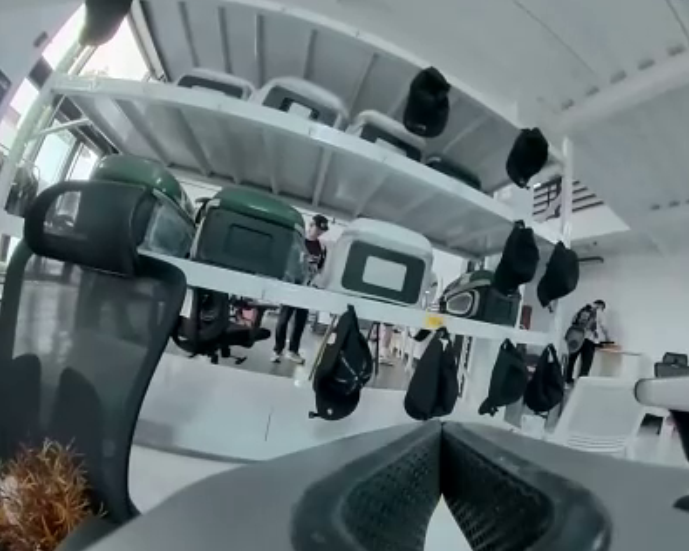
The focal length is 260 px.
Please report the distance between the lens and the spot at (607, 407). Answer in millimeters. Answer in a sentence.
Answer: The spot at (607, 407) lies at roughly 646 mm from the camera.
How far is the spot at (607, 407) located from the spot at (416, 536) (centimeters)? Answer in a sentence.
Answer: A straight line from the spot at (607, 407) to the spot at (416, 536) would be 126.5 cm long.
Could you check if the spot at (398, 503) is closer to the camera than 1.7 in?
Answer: no
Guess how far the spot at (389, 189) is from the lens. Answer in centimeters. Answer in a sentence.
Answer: The camera sees the spot at (389, 189) at a depth of 91.3 cm.
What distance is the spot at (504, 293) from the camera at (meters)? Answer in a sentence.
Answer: The z-distance from the camera to the spot at (504, 293) is 0.760 m.
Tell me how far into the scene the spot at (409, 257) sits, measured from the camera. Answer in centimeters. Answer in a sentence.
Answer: The spot at (409, 257) sits 77.4 cm from the camera.
